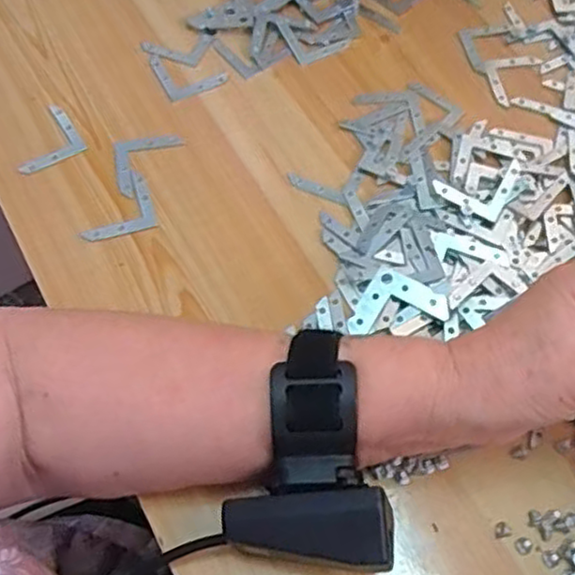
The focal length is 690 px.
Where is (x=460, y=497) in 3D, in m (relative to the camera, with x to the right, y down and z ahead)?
(0.083, 0.101, 0.328)

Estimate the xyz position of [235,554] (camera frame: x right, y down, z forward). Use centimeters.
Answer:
(-2.4, 12.3, 31.9)

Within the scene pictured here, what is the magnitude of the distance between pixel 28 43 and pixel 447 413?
0.382 metres

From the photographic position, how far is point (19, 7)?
49.5 centimetres

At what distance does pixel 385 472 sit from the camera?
33.0cm

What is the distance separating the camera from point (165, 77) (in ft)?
1.508

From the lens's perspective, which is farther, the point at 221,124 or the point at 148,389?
the point at 221,124

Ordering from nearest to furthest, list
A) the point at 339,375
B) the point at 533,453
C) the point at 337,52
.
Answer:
1. the point at 339,375
2. the point at 533,453
3. the point at 337,52

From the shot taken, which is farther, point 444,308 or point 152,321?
point 444,308

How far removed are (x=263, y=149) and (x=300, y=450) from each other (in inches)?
8.27

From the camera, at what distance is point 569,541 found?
0.315m

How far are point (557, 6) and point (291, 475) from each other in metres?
0.410

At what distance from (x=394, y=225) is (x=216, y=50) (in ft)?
0.608

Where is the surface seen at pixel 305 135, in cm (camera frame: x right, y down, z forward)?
(1.2, -9.6, 43.7)

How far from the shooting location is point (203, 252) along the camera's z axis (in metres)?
0.397

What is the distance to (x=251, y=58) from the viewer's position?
47.5 cm

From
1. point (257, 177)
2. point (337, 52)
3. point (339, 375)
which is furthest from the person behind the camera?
point (337, 52)

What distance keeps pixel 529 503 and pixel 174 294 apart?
0.212m

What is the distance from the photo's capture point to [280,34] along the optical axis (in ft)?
1.592

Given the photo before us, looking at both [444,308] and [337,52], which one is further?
[337,52]

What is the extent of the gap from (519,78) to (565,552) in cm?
31.0

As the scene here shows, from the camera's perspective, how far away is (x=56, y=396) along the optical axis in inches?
11.39

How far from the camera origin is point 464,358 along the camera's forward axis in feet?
0.912
